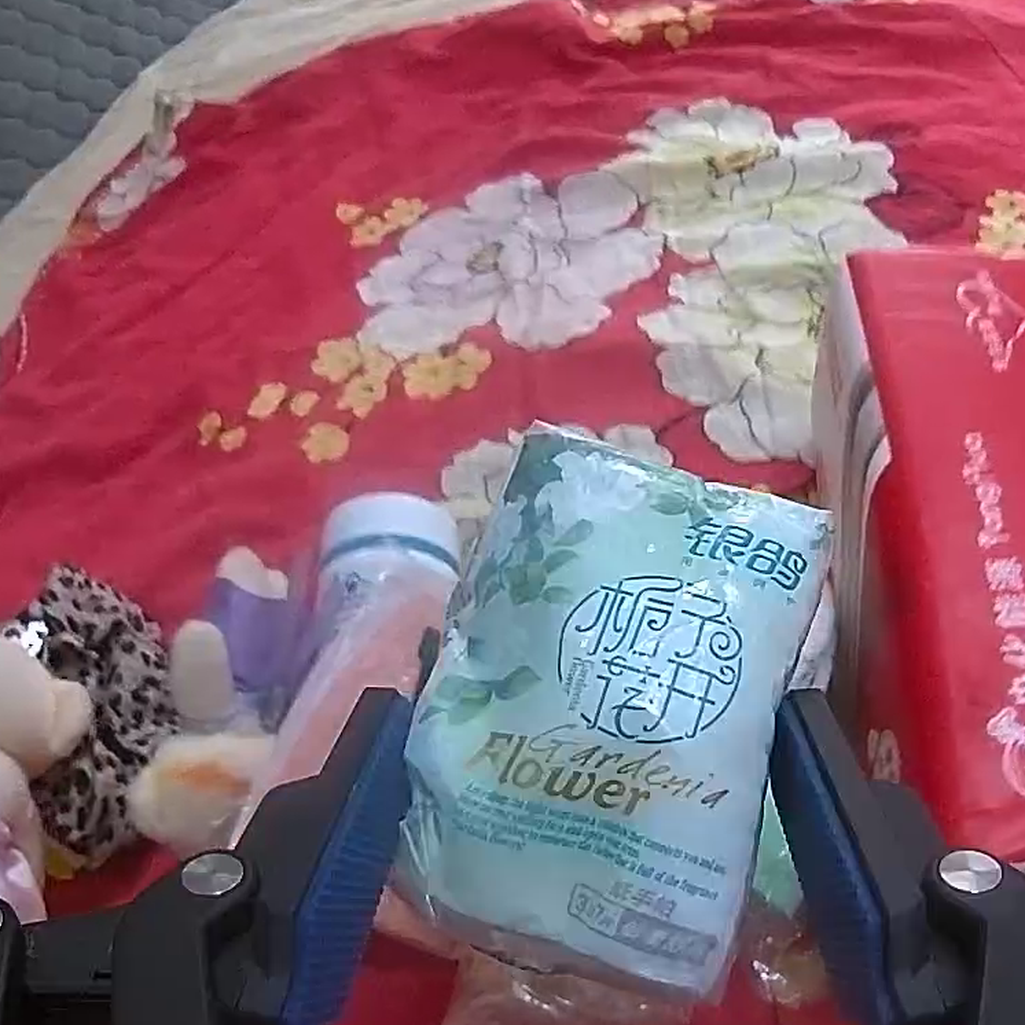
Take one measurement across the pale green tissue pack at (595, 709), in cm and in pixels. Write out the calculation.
Real size ≈ 4.8 cm
Edges: (434, 670), (769, 752)
Size in the image = √((769 - 434)² + (752 - 670)²) = 345 px
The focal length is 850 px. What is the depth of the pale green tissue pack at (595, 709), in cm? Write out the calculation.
Distance = focal length · real size / size in the image = 850 · 4.8 / 345 = 11.8 cm
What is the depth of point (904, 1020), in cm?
6.3
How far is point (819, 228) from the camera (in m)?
0.389
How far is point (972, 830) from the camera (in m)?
0.138
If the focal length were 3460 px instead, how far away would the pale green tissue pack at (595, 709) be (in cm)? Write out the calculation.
Distance = focal length · real size / size in the image = 3460 · 4.8 / 345 = 48.1 cm
